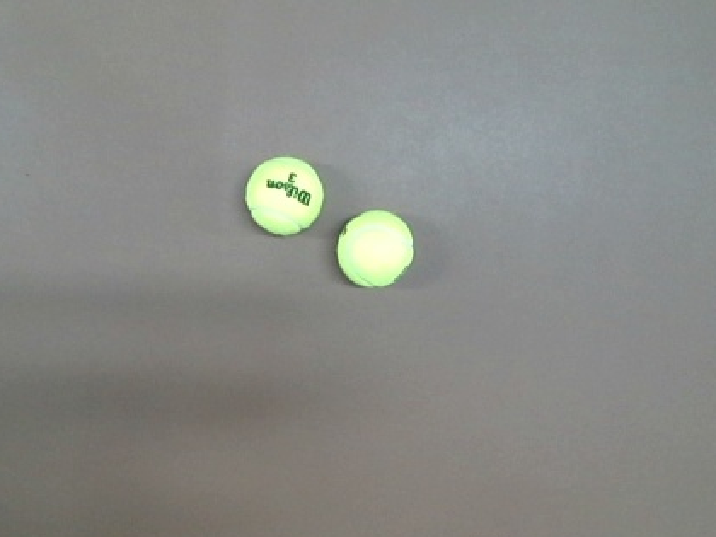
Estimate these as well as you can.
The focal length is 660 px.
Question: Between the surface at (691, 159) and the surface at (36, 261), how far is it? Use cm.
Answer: 62.2 cm.

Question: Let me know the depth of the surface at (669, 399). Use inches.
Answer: 25.3 in.

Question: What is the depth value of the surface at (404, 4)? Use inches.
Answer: 23.9 in.

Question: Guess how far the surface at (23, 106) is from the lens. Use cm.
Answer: 61.3 cm.

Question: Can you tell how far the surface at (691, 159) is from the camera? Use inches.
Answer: 24.4 in.

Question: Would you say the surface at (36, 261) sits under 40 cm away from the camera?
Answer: No.

